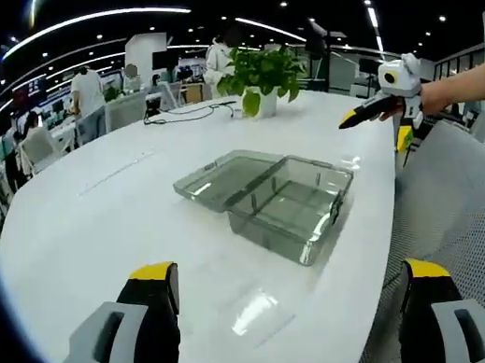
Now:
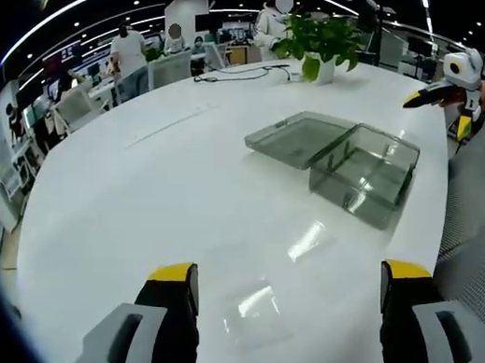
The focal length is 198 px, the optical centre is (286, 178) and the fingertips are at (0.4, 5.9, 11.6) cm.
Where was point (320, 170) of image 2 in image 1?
[242, 212]
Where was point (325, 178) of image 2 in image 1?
[246, 220]
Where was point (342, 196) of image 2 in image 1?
[261, 238]
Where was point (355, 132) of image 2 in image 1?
[283, 166]
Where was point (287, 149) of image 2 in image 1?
[211, 193]
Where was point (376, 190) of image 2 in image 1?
[298, 226]
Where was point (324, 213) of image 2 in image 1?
[248, 254]
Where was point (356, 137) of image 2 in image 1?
[285, 171]
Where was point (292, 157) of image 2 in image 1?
[213, 201]
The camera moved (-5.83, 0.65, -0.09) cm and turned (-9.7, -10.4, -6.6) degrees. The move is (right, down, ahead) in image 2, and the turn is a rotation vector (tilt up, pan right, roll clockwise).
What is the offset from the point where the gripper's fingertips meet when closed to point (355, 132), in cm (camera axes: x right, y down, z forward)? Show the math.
Same point in image 1: (283, 166)
Lens distortion: too large to triangulate
Estimated depth ≈ 31.1 cm
Right of the camera ≈ 11.5 cm
Down from the camera ≈ -7.7 cm
From the fingertips = (right, down, depth) − fingertips = (11.5, -7.7, 31.1) − (0.4, 5.9, 11.6) = (11.1, -13.6, 19.5) cm
If I closed now, would that point be between the fingertips? no
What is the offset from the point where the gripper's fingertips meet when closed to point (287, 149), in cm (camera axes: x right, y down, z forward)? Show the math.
Same point in image 1: (211, 193)
Lens distortion: too large to triangulate
Estimated depth ≈ 28.0 cm
Right of the camera = (x − centre x) × depth ÷ focal length = (287 − 286) × 28.0 ÷ 198 = 0.1 cm
Down from the camera = (y − centre y) × depth ÷ focal length = (149 − 178) × 28.0 ÷ 198 = -4.1 cm
From the fingertips = (right, down, depth) − fingertips = (0.1, -4.1, 28.0) − (0.4, 5.9, 11.6) = (-0.3, -10.0, 16.4) cm
If I closed now, would that point be between the fingertips? no
